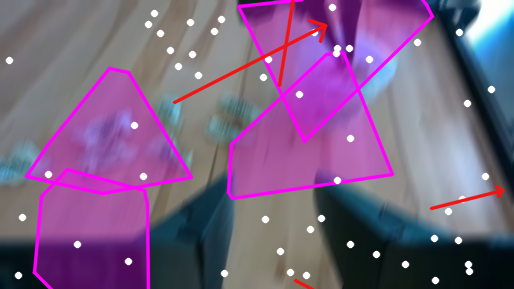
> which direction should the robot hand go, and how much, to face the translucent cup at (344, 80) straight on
0.076 meters to the right and 0.023 meters up in the gripper's own frame.
